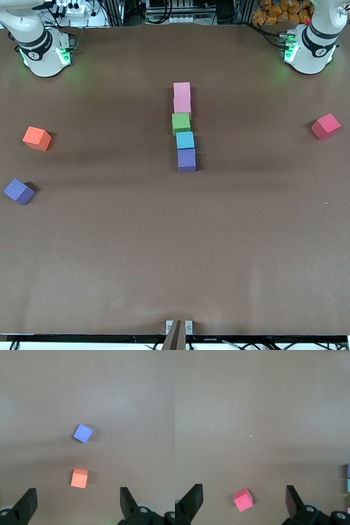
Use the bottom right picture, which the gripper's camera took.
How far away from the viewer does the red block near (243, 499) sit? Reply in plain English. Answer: The estimated depth of the red block near (243, 499) from the camera is 58.6 centimeters.
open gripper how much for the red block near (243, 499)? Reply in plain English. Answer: The real width of the red block near (243, 499) is roughly 7.6 centimeters.
